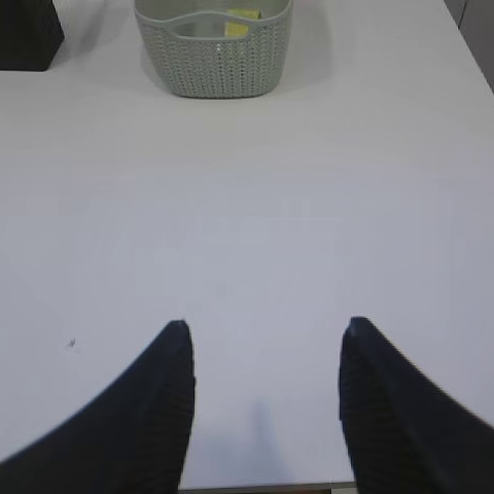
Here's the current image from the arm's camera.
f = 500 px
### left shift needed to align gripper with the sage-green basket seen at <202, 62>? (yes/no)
Yes.

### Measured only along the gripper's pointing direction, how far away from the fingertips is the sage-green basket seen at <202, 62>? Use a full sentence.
The axial distance from the jaws to the sage-green basket seen at <202, 62> is 0.410 metres.

